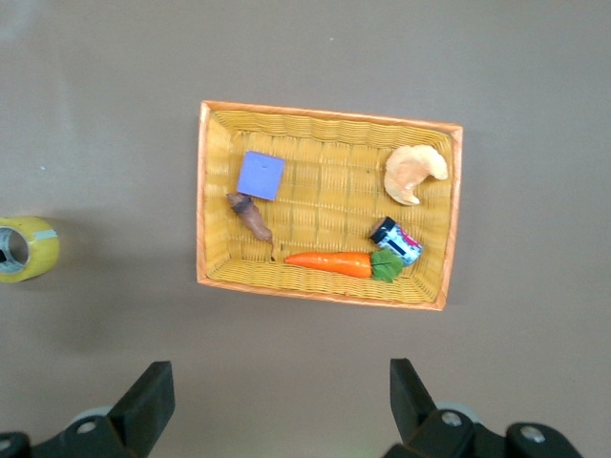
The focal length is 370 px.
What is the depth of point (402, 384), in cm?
12.8
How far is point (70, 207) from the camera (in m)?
0.646
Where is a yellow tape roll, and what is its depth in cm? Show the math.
Location: (34, 229)
Opposite edges: (29, 217), (29, 278)
Apparent span = 278 - 217 = 61 px
Actual span ≈ 10.4 cm
Depth = focal length * actual span / apparent span = 370 * 10.4 / 61 = 63.1 cm
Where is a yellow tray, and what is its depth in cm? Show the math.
Location: (331, 199)
Opposite edges: (198, 194), (457, 218)
Apparent span = sqrt((457 - 198)^2 + (218 - 194)^2) = 260 px
Actual span ≈ 39.5 cm
Depth = focal length * actual span / apparent span = 370 * 39.5 / 260 = 56.2 cm
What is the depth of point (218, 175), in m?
0.592
